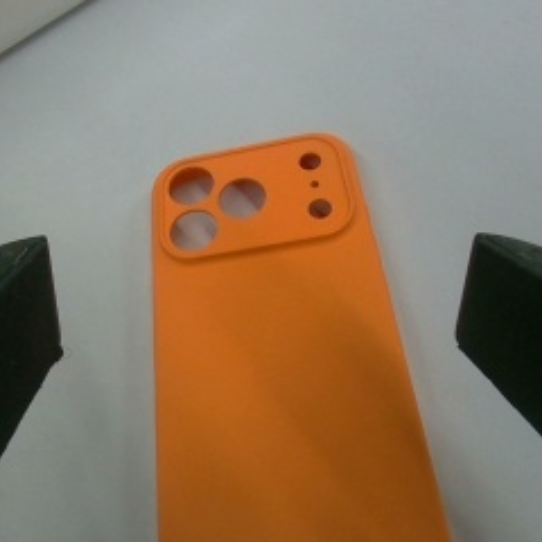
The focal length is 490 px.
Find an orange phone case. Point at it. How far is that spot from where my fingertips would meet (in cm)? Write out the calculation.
Where the fingertips would meet: at (261, 308), depth ≈ 11.2 cm
Orange phone case: at (294, 455), depth ≈ 12.9 cm
Forward = object depth - fingertip depth = 12.9 - 11.2 = 1.7 cm
Right of the fingertips ≈ 1.0 cm
Down from the fingertips ≈ 4.0 cm
Total distance = sqrt(forward^2 + right^2 + down^2) = sqrt(1.7^2 + 1.0^2 + 4.0^2) = 4.5 cm
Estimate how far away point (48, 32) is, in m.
0.26
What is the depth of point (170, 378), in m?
0.15
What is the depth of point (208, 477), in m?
0.13
